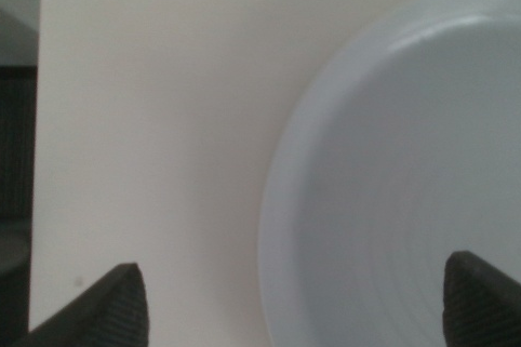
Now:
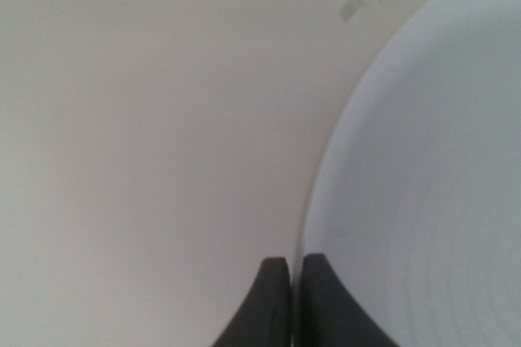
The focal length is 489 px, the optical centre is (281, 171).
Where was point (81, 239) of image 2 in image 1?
[157, 289]
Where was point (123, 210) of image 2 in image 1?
[195, 261]
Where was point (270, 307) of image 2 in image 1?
on the gripper
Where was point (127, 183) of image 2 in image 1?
[198, 235]
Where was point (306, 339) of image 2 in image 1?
on the gripper
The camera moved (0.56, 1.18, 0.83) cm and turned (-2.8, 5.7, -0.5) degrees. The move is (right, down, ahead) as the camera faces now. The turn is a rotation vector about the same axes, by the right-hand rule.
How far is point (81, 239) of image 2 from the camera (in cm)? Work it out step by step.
Match in image 1: (157, 289)
Lens distortion: small
Without the rotation = (157, 289) rotated by (2.8, -5.7, 0.5) degrees = (104, 266)
Shift in y = 266 - 239 = 27 px
Pixels from centre = 266 - 171 = 95 px
Depth = (focal length × move down - pixels from centre × move ahead) / shift = (489 × 1.18 - 95 × 0.83) / 27 = (577.02 - 78.85) / 27 = 498.17 / 27 = 18.5 cm
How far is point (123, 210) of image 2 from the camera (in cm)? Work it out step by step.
Match in image 1: (195, 261)
Lens distortion: small
Without the rotation = (195, 261) rotated by (2.8, -5.7, 0.5) degrees = (144, 237)
Shift in y = 237 - 210 = 27 px
Pixels from centre = 237 - 171 = 66 px
Depth = (focal length × move down - pixels from centre × move ahead) / shift = (489 × 1.18 - 66 × 0.83) / 27 = (577.02 - 54.78) / 27 = 522.24 / 27 = 19.3 cm
